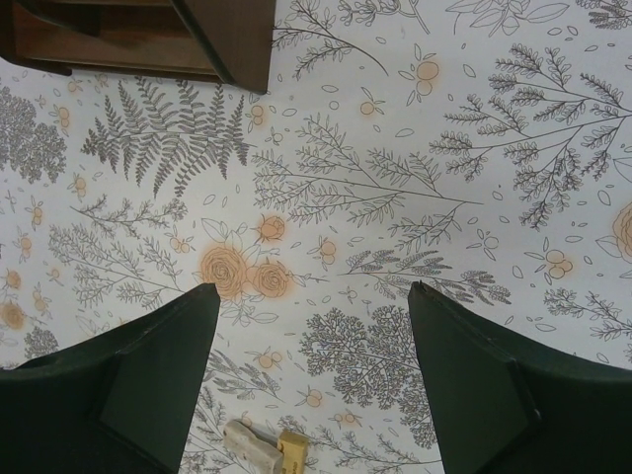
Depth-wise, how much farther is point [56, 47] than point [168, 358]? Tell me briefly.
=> About 164 mm further away.
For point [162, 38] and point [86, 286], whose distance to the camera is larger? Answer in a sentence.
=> Point [86, 286] is farther.
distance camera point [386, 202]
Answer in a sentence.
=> That's 258 mm.
